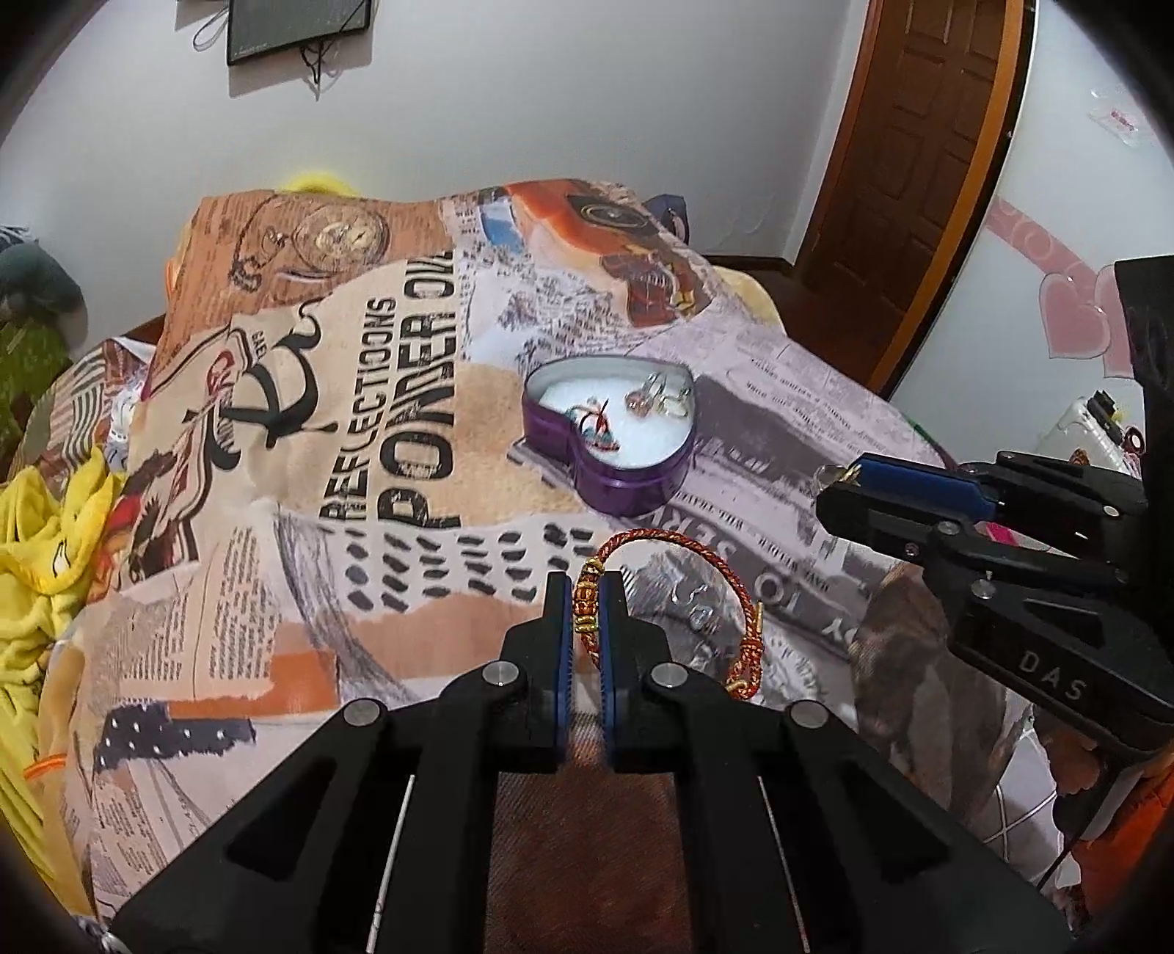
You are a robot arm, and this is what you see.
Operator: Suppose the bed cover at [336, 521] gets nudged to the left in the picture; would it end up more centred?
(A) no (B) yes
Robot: A
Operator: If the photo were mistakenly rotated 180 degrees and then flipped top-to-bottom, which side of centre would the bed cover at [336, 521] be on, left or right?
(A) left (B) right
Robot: B
